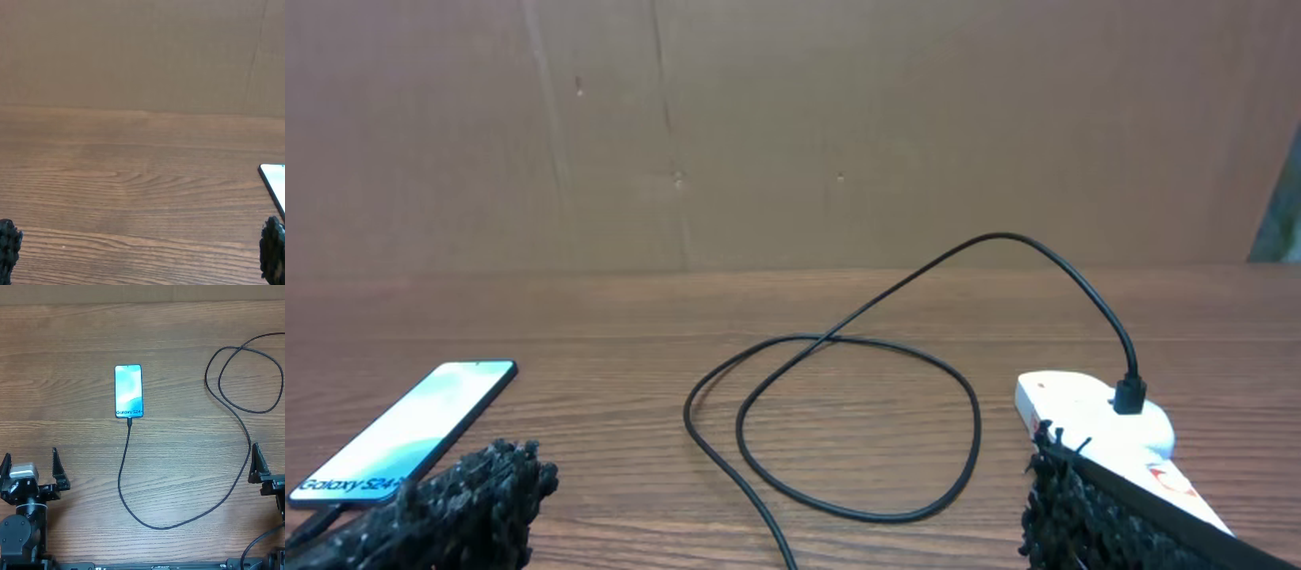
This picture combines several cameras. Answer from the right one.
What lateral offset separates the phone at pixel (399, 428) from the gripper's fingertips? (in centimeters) 29.9 cm to the left
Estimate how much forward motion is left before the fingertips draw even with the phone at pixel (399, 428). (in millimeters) approximately 235 mm
